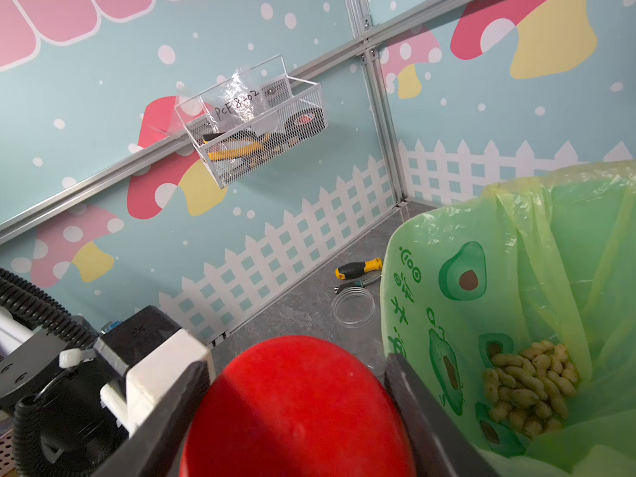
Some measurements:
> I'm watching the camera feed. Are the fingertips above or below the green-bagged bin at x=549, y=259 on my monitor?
below
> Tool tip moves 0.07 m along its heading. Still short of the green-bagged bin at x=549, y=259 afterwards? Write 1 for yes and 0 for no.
1
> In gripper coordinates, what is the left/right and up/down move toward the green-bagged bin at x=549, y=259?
right 9.4 in, then down 1.7 in
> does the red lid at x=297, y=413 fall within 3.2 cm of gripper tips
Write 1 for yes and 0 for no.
1
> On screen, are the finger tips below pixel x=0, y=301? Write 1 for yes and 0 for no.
1
